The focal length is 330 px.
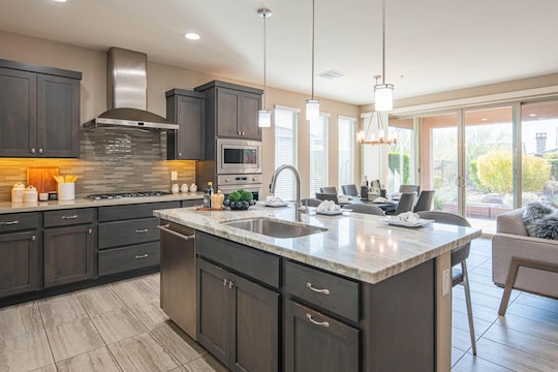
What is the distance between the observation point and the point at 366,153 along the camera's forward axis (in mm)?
7770

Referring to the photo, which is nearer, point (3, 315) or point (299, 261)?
point (299, 261)

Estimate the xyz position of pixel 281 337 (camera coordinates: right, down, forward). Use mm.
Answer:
(14, 741, 1608)

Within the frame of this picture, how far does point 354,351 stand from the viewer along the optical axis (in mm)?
1258

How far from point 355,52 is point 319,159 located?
3.06m

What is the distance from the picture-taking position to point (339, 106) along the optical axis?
7402mm

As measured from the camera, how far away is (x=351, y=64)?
4.78m

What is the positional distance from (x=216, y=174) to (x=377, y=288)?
3653 millimetres

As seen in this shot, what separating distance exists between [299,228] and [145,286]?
2.32 m

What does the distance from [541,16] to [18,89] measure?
529 centimetres

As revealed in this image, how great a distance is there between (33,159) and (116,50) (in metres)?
1.60

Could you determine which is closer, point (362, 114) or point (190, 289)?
point (190, 289)

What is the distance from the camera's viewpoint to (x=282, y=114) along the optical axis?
6.37 m

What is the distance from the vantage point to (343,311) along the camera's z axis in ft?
4.26

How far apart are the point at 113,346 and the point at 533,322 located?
3.33 m

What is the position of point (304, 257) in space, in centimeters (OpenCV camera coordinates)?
(11, 31, 143)

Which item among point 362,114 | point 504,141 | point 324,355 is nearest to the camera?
point 324,355

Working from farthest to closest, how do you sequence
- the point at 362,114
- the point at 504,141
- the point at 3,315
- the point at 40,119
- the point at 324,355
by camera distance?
the point at 362,114 → the point at 504,141 → the point at 40,119 → the point at 3,315 → the point at 324,355

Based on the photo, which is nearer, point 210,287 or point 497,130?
point 210,287

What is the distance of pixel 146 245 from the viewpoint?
3975 millimetres

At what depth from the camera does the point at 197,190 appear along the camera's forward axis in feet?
16.5

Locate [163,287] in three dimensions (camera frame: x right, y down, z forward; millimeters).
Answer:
(-963, 855, 2809)

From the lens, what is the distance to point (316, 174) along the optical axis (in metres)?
7.06
